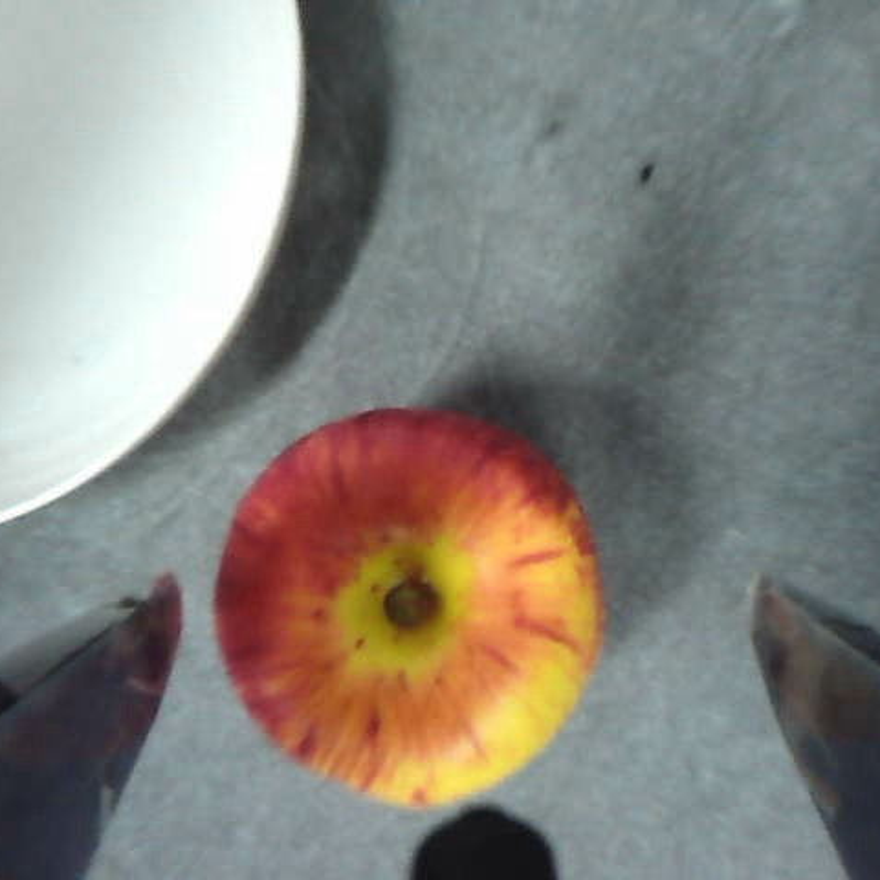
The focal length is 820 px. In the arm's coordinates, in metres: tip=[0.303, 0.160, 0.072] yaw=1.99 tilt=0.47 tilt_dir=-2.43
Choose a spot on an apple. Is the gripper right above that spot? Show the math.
Apple: at (409, 600)
Spot straight below the gripper: (470, 596)
Offset right in the picture ≈ -0.011 m
Offset up in the picture ≈ -0.002 m
Picture right, in the arm's axes = (cos(yaw), sin(yaw)) = (cos(1.99), sin(1.99)) = (-0.407, 0.913)
Picture up, in the arm's axes = (-sin(yaw), cos(yaw)) = (-0.913, -0.407)
Move = offset right · picture right + offset up · picture up = -0.011 · (-0.407, 0.913) + (-0.002) · (-0.913, -0.407) = (0.006, -0.009) m
New position = tip + move = (0.303, 0.160) + (0.006, -0.009) = (0.309, 0.151) m
Distance to move = √(0.006² + (-0.009)²) = 0.011 m
Lined up (within 0.02 m)? 0.011 < 0.02, so yes
